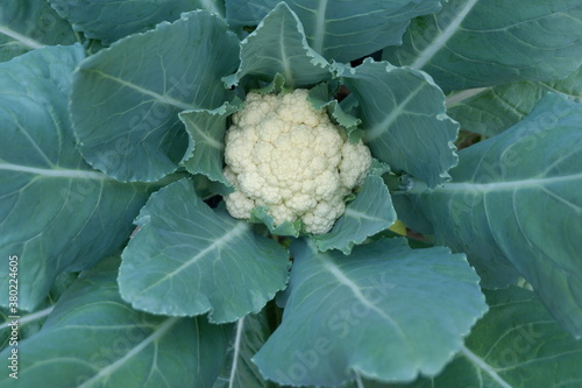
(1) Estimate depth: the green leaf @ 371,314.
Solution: The camera sees the green leaf @ 371,314 at a depth of 26.9 in.
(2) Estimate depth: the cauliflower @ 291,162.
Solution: The camera sees the cauliflower @ 291,162 at a depth of 33.7 in.
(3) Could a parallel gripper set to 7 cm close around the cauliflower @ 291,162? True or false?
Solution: False.
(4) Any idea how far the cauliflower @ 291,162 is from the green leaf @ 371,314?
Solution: The green leaf @ 371,314 lies at a distance from the cauliflower @ 291,162 of about 8.8 in.
